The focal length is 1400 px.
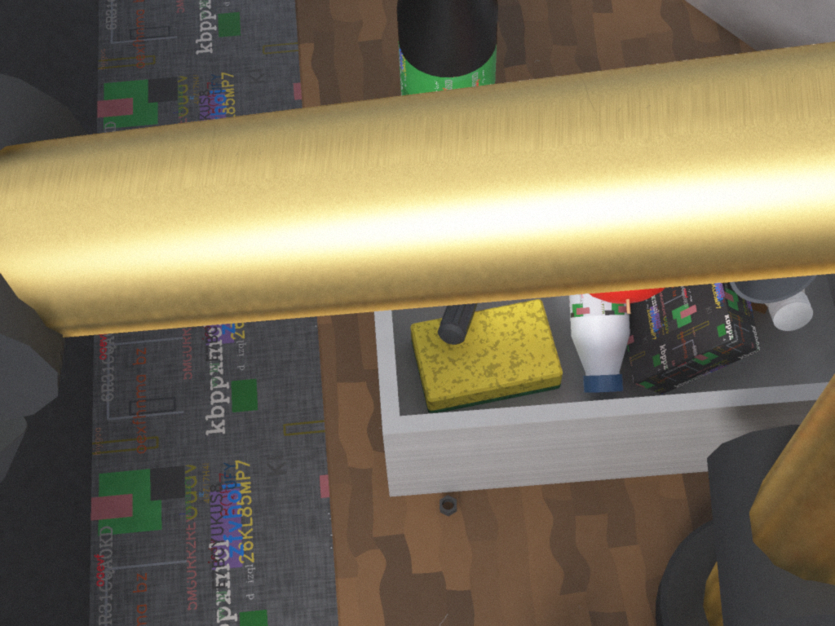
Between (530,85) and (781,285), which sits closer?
(530,85)

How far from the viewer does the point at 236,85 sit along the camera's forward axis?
2095 mm

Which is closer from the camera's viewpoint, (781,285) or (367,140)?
(367,140)

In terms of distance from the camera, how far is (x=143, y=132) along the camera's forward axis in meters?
0.558

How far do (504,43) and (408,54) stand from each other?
8.97 inches

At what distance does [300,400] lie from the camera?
1848 millimetres

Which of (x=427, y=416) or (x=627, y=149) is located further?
(x=427, y=416)

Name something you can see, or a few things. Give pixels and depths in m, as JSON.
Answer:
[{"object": "nut", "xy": [448, 500], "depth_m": 1.057}]

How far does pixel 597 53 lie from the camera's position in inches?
49.54

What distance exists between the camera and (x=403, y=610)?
1.022 metres

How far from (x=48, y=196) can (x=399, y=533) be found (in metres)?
0.561

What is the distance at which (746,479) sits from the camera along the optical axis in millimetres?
851

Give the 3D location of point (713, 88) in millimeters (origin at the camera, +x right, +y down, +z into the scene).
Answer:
(102, -78, 485)

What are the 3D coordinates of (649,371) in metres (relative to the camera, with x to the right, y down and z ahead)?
(0.176, 0.044, 1.065)

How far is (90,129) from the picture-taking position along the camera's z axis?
6.596 ft

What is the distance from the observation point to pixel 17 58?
1.621 metres

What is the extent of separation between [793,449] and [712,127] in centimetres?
32.3

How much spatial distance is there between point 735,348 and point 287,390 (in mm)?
923
